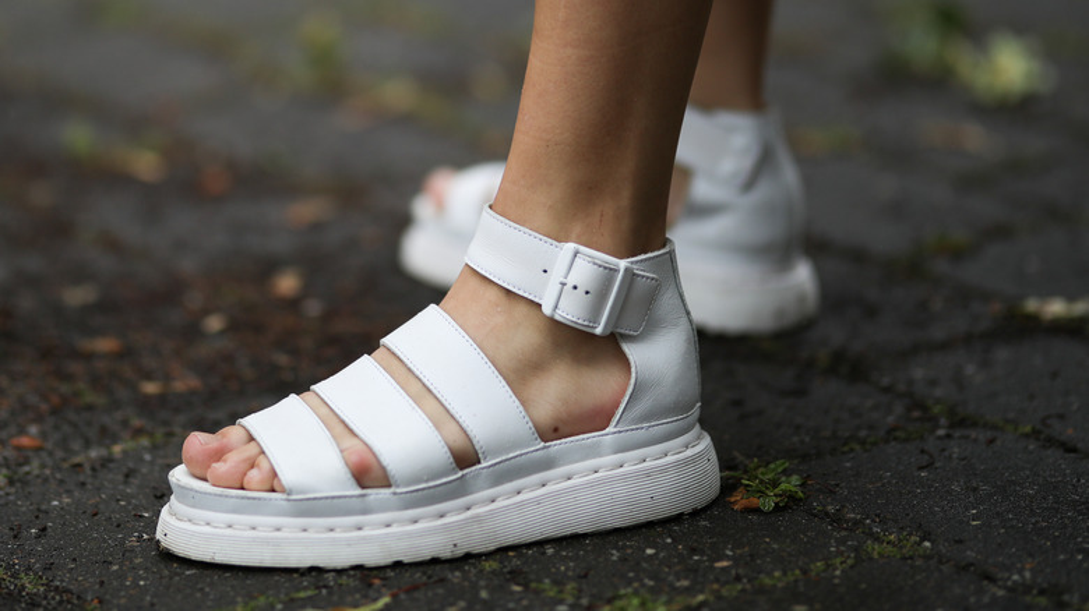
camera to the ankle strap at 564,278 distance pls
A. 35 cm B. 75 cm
B.
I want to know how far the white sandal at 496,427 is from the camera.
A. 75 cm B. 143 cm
A.
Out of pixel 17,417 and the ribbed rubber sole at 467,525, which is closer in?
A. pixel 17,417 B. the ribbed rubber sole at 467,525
B.
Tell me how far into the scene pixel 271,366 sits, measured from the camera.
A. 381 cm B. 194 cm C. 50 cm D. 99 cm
D.
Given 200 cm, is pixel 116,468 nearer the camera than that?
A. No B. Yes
B.
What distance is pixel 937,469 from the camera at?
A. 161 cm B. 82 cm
B.
